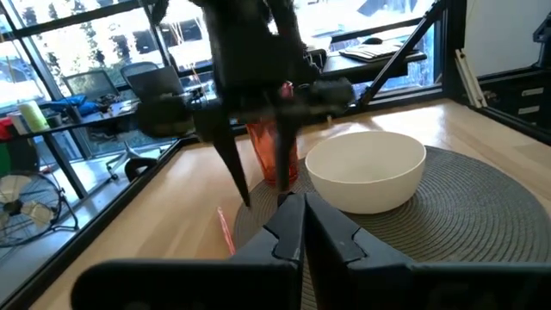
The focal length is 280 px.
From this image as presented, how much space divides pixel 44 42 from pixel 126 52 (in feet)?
2.710

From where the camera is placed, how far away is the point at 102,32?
2810mm

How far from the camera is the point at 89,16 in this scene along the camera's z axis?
9.037 ft

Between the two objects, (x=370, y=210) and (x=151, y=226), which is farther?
(x=151, y=226)

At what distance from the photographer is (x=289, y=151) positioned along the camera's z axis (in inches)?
9.90

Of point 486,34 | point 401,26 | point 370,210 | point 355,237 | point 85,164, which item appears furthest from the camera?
point 85,164

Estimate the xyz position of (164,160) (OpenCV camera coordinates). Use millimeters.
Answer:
(-288, 7, 708)

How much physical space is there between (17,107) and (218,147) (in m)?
2.229

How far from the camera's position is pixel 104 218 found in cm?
48.4

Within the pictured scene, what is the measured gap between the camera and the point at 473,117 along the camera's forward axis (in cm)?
56.4

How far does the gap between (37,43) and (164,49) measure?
1.285 metres

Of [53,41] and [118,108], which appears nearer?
[118,108]

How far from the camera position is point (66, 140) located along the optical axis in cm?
306.2

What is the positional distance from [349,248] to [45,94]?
12.884ft

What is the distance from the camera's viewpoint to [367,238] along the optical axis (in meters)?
0.067

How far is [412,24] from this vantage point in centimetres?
275.5

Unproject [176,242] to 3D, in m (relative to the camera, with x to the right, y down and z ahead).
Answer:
(-0.144, 0.119, 0.391)

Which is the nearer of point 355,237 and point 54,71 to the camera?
point 355,237

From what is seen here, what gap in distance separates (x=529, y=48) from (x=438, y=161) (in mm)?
555

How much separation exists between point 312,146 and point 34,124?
203.9 cm

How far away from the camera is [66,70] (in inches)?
115.39

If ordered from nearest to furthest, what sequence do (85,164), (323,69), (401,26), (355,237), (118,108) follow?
(355,237) < (323,69) < (118,108) < (401,26) < (85,164)

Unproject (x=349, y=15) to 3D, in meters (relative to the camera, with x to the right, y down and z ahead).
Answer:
(0.705, -1.420, 2.757)
